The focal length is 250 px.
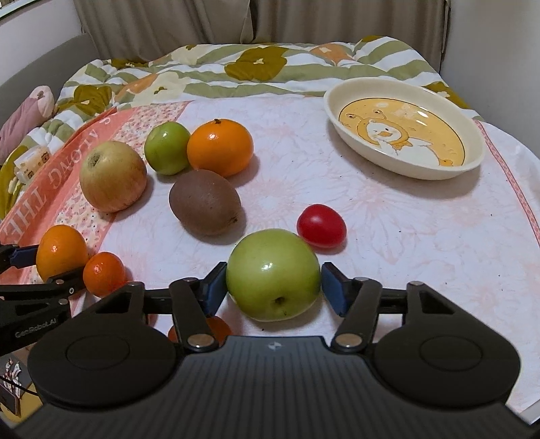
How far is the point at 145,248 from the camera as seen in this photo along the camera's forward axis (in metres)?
0.192

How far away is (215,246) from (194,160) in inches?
3.15

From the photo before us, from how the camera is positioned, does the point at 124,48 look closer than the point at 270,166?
No

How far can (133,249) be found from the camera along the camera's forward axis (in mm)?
192

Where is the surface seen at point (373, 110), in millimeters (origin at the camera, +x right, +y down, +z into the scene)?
(129, -128, 291)

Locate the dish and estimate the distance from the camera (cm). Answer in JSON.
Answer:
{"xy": [405, 132], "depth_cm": 26.0}

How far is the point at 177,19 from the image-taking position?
989 mm

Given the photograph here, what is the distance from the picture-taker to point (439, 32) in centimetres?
83.7

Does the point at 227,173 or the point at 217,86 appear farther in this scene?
the point at 217,86

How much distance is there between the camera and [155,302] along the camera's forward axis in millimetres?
86

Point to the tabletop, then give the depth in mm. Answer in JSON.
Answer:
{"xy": [387, 216], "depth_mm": 195}

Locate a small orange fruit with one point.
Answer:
(216, 327)

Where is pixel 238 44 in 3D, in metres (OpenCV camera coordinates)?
(-0.160, -0.758, 0.970)

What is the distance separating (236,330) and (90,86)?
4.277 feet

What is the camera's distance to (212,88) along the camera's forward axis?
0.769m

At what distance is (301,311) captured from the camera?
0.399 feet

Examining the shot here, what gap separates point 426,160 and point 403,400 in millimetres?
251

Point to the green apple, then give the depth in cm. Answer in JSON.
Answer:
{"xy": [273, 278], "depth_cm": 11.2}

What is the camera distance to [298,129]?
0.914 ft

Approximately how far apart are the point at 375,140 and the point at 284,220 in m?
0.141

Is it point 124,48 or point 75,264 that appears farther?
point 124,48
